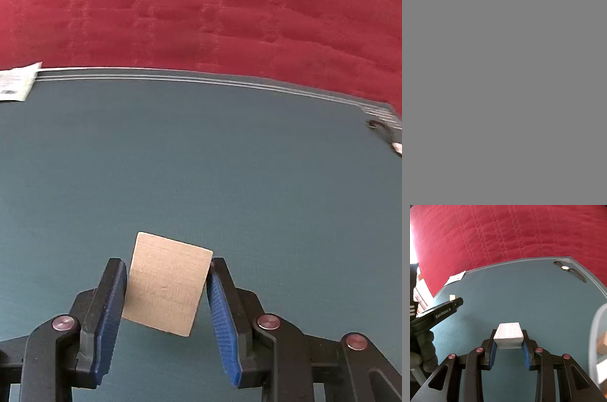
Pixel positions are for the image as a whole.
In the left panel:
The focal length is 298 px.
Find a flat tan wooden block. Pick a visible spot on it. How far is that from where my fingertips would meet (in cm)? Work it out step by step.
Where the fingertips would meet: at (168, 267), depth ≈ 13.1 cm
Flat tan wooden block: at (165, 296), depth ≈ 10.9 cm
Ahead = object depth - fingertip depth = 10.9 - 13.1 = -2.2 cm
Right of the fingertips ≈ -0.1 cm
Down from the fingertips ≈ 0.6 cm
Total distance = √(ahead² + right² + down²) = √((-2.2)² + (-0.1)² + 0.6²) = 2.3 cm
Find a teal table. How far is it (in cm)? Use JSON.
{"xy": [119, 163], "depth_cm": 25.2}
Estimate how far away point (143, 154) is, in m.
0.264
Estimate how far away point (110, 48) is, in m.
0.411
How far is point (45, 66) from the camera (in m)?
0.418
